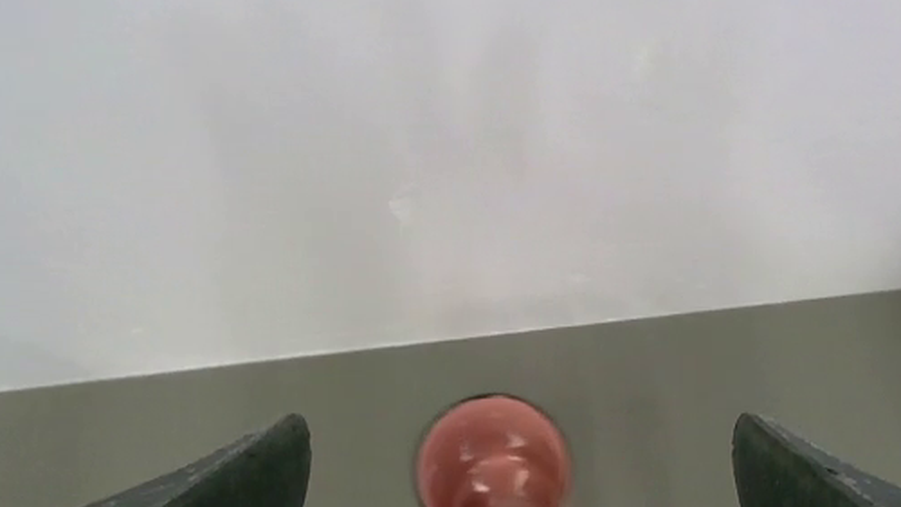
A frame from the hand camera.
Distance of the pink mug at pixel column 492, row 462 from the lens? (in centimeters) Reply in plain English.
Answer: Roughly 43.1 centimetres.
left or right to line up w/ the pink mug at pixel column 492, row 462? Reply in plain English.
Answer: Left, that's it.
